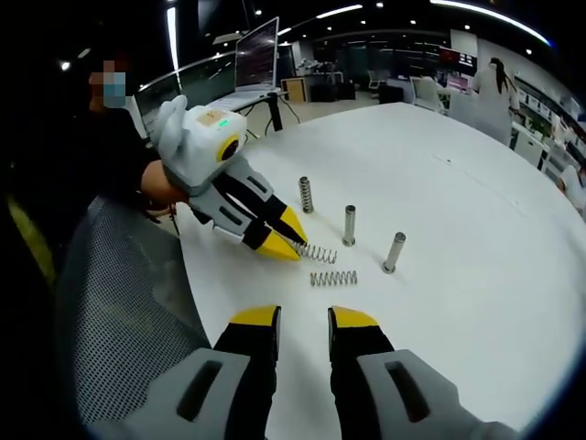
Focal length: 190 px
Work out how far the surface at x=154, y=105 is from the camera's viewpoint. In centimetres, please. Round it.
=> 334 cm.
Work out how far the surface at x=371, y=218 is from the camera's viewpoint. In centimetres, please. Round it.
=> 27 cm.
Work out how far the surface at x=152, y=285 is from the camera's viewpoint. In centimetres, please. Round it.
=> 19 cm.
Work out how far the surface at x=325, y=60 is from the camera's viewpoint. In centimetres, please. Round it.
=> 349 cm.
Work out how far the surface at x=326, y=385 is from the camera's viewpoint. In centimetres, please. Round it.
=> 13 cm.
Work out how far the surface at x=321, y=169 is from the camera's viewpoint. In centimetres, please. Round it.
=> 39 cm.
